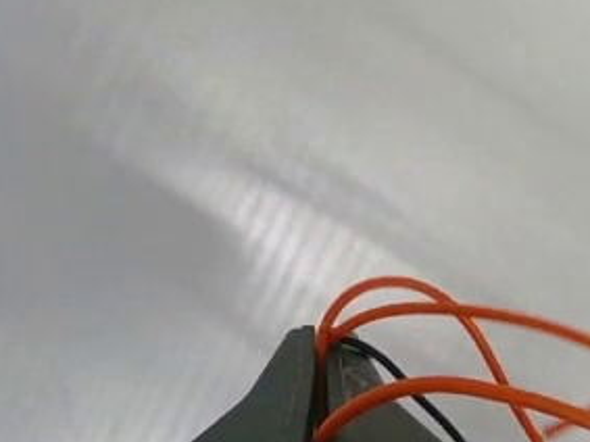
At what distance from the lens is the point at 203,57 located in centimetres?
17.7

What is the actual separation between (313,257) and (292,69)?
4.3 cm

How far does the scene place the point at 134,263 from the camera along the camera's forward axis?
0.180 metres

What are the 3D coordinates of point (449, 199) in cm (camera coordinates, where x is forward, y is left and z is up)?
(19.6, -3.7, 0.5)

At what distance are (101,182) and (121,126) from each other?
0.50 inches

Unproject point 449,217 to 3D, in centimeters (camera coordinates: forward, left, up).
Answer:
(19.7, -3.7, 0.1)

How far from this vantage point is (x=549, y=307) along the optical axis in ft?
0.683

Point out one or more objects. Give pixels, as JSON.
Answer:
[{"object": "black wire", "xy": [420, 399]}]

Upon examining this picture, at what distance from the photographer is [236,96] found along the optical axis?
0.180 meters

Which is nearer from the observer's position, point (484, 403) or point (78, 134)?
point (78, 134)

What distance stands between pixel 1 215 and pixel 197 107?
46 millimetres

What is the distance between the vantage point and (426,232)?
0.643 feet

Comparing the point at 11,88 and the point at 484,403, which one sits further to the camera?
the point at 484,403

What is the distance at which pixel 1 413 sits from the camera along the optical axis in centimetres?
17.7

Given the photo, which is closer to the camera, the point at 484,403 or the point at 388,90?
the point at 388,90

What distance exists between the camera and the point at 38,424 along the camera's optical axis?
0.180 m

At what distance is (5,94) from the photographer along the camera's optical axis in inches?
6.61
